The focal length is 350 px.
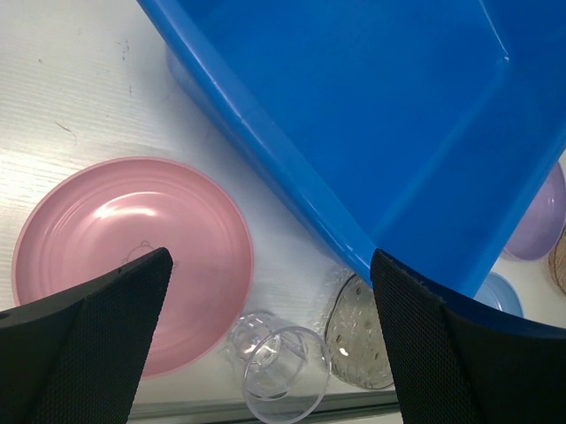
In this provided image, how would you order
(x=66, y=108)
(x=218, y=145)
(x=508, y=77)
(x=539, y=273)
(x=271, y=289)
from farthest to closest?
(x=539, y=273), (x=508, y=77), (x=271, y=289), (x=218, y=145), (x=66, y=108)

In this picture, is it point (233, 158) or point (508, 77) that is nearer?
point (233, 158)

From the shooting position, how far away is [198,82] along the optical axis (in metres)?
0.213

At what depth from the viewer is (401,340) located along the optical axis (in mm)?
107

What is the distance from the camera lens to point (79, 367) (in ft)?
0.269

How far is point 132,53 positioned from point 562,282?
722 millimetres

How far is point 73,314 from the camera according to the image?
80 mm

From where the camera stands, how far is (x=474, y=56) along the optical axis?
50.7cm

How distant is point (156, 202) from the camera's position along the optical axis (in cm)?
33.1

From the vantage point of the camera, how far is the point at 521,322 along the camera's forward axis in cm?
7.4

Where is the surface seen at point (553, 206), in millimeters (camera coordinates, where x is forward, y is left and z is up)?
(568, -447, 15)

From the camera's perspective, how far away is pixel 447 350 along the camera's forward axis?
78mm

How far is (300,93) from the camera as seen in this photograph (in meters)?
0.391

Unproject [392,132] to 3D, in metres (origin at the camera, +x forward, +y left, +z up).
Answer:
(0.443, -0.140, 0.107)

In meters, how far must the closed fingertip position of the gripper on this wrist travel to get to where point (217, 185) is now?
0.197

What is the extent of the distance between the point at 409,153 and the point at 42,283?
0.426 meters

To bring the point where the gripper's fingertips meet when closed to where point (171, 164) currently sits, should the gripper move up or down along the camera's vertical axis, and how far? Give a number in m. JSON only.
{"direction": "up", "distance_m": 0.064}

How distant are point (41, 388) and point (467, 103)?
0.565 meters

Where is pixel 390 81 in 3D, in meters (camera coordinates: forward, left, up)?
(0.444, -0.138, 0.172)

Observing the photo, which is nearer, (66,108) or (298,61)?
(66,108)

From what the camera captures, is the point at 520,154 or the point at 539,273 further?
the point at 539,273

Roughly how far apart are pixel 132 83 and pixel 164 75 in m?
0.032

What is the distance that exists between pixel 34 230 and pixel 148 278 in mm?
225

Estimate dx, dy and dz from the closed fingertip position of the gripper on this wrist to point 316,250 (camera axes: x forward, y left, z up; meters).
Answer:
(0.254, -0.044, -0.024)

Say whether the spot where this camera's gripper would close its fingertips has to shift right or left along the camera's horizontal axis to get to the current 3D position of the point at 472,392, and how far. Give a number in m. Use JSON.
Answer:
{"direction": "right", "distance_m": 0.044}

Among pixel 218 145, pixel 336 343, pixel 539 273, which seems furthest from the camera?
pixel 539 273

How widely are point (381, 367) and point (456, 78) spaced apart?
1.350 feet
